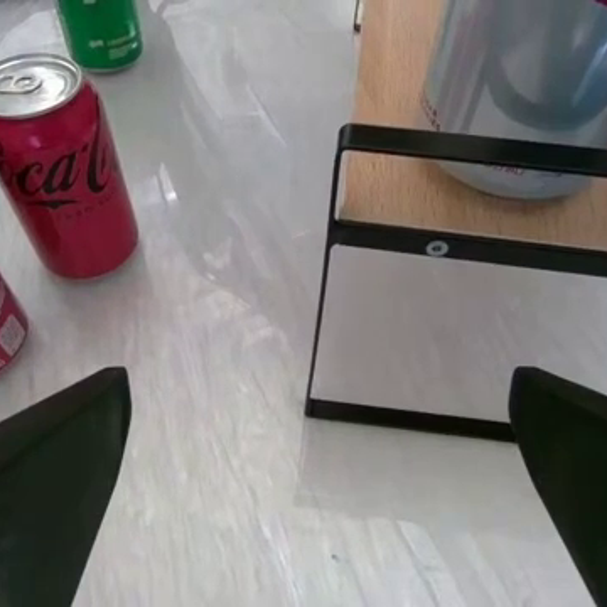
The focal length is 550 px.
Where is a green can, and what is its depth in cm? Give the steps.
Position in the image: (88, 36)
Edges: (64, 35), (140, 35)
Apparent size = 140 - 64 = 76 px
Physical size ≈ 6.2 cm
Depth = focal length · physical size / apparent size = 550 · 6.2 / 76 = 44.9 cm
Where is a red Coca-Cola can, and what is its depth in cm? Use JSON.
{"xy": [39, 127], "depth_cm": 25.6}
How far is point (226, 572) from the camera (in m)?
0.250
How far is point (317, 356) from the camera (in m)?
0.250
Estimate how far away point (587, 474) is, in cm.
8.7
